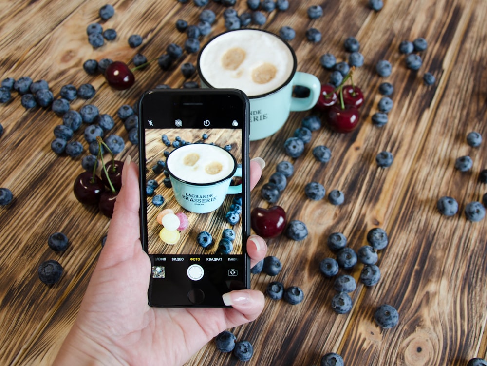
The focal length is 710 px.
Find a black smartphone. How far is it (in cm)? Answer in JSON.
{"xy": [194, 194], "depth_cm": 48.0}
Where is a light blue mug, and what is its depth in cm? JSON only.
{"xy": [257, 75], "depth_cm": 53.8}
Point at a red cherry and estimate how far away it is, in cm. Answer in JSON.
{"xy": [343, 118], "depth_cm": 58.4}
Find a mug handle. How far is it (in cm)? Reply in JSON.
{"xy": [312, 93], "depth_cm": 56.1}
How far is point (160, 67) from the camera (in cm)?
63.1
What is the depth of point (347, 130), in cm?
59.3
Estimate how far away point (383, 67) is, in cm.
62.8
